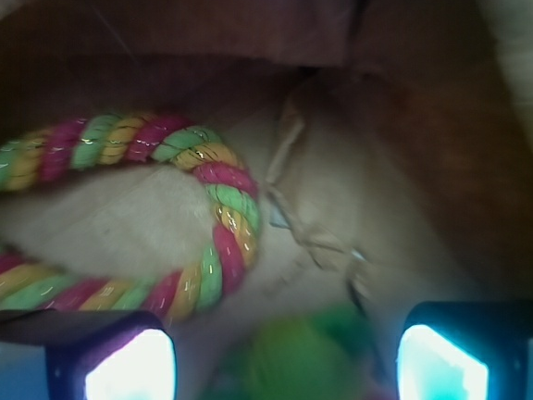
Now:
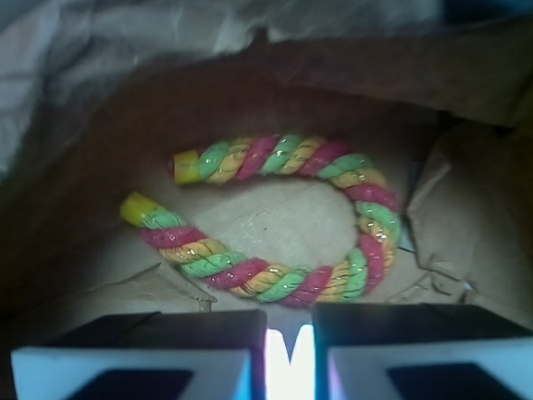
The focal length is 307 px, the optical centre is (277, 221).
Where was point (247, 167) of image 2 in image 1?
[50, 165]
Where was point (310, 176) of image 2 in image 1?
[143, 162]
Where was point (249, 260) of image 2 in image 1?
[83, 279]
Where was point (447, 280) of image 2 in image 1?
[330, 253]
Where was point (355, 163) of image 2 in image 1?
[193, 139]
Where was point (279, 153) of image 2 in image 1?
[89, 141]
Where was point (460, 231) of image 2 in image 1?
[339, 195]
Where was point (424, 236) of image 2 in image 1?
[297, 208]
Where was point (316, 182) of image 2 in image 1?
[159, 166]
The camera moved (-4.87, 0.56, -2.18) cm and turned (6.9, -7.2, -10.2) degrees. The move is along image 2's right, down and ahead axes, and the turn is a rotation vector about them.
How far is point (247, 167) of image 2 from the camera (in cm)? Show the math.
Same point in image 1: (50, 165)
Lens distortion: too large to triangulate
Depth by eye ≈ 13.2 cm
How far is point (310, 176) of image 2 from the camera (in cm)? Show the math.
Same point in image 1: (143, 162)
Lens distortion: small
With the camera's turn undone = (143, 162) rotated by (-6.9, 7.2, 10.2) degrees = (197, 183)
Shift in x = 197 − 310 = -113 px
Pixels from centre = 197 − 277 = -80 px
Depth = (focal length × move right − pixels from centre × move ahead) ÷ shift = (307 × (-4.87) − (-80) × (-2.18)) ÷ (-113) = (-1495.09 − 174.4) ÷ (-113) = -1669.49 ÷ (-113) = 14.8 cm
